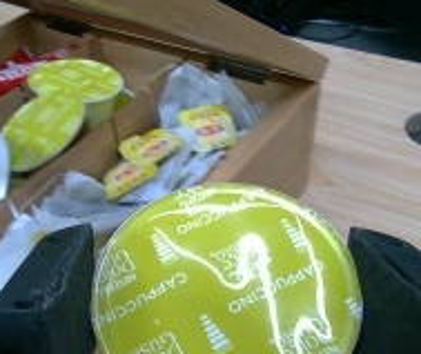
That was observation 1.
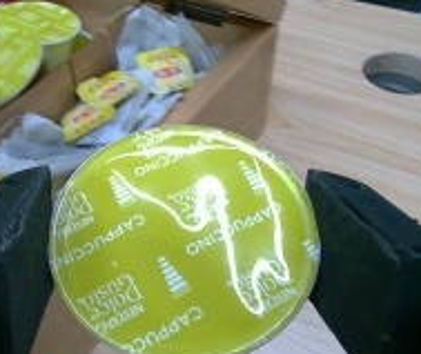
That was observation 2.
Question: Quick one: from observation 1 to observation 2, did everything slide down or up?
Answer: Up

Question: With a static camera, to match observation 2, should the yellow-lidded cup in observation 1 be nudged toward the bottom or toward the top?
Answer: Toward the top

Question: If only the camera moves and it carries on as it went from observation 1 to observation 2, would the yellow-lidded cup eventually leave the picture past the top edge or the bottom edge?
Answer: The top edge

